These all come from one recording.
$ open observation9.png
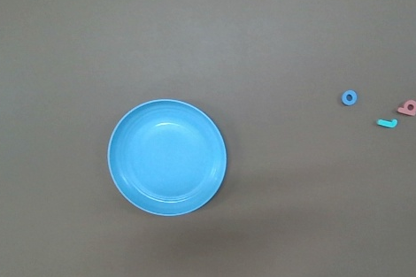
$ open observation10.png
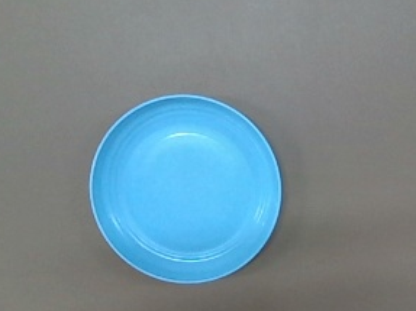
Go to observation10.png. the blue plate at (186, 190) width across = 199 mm
